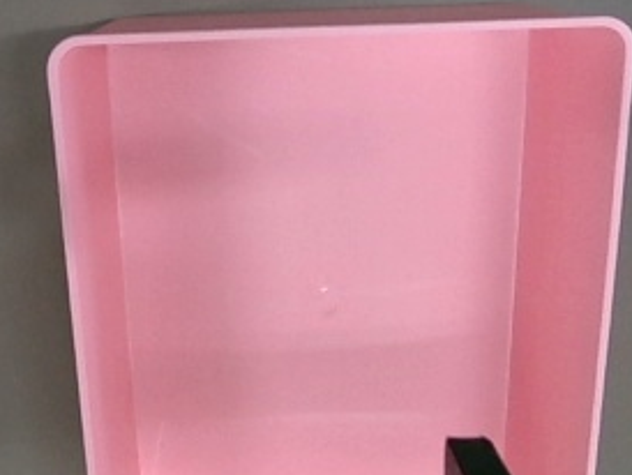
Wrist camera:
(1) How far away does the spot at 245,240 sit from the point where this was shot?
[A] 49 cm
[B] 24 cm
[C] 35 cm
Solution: [A] 49 cm
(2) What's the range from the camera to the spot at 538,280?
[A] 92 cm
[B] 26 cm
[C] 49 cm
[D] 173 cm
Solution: [C] 49 cm
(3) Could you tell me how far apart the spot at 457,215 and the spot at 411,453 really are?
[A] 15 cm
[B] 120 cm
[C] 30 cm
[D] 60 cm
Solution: [A] 15 cm
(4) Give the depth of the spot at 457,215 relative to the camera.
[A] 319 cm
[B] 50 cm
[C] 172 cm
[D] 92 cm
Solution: [B] 50 cm
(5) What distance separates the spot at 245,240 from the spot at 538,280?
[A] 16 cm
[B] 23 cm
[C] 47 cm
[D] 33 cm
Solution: [A] 16 cm
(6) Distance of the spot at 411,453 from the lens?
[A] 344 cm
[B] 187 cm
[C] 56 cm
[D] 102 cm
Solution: [C] 56 cm
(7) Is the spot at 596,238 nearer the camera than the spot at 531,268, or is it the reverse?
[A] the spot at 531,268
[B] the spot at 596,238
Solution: [B] the spot at 596,238
